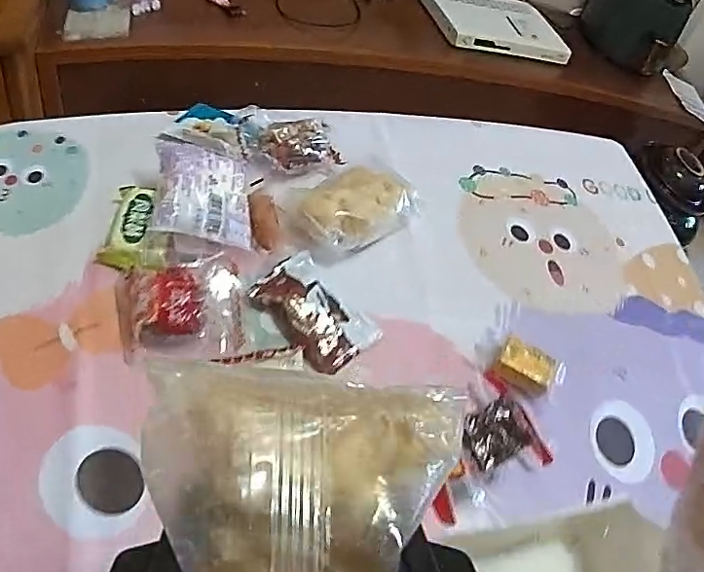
Prompt: camera distance: the point at [535, 521] less than the white tray at [540, 566]? (yes/no)
Response: Yes.

Prompt: Give the depth of the desk at [15, 391] relative to the camera.
Response: Roughly 32.2 cm.

Prompt: Could you estimate how far the point at [203, 274] is from the camera?
Response: Depth: 38.0 cm.

Prompt: Q: distance between the point at [389, 156] and the desk at [15, 391]?
Response: Estimated: 35.4 cm.

Prompt: How distant is the point at [221, 512] from the white tray at [540, 566]?
Response: That's roughly 31.6 cm.

Prompt: The point at [340, 263]: less than 29 cm from camera? (yes/no)
Response: No.

